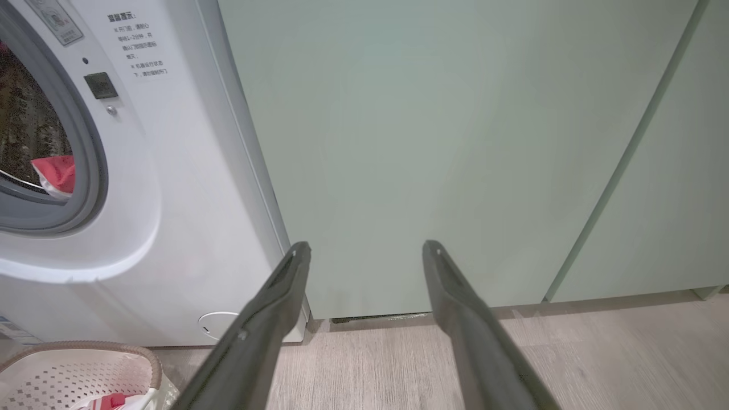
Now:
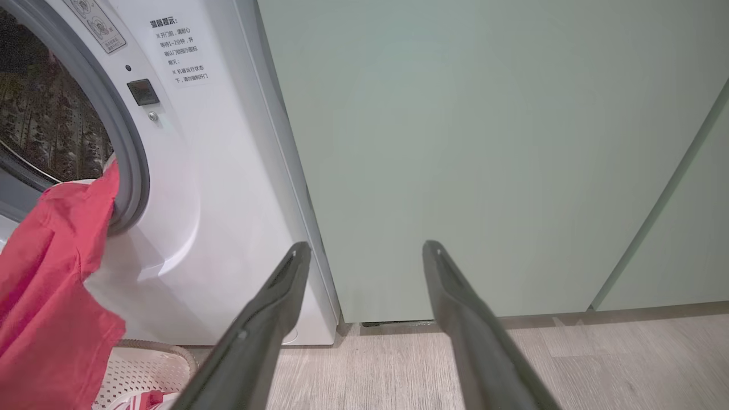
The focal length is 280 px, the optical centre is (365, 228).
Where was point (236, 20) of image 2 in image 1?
[197, 17]
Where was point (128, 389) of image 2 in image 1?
[88, 393]
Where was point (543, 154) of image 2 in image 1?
[495, 156]
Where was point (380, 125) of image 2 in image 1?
[342, 125]
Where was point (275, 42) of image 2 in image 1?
[236, 40]
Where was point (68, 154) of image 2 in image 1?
[22, 147]
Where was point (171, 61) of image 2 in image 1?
[129, 56]
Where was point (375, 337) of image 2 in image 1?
[344, 333]
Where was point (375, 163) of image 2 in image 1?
[338, 161]
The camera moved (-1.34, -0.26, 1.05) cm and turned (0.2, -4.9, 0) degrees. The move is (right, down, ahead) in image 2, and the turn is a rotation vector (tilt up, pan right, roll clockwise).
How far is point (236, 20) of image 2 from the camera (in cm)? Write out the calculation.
Match in image 1: (197, 17)
Lens distortion: too large to triangulate
Depth by eye ≈ 22.3 cm
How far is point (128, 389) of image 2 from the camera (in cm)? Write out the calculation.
Match in image 1: (88, 393)
Lens distortion: too large to triangulate
Depth by eye ≈ 45.3 cm
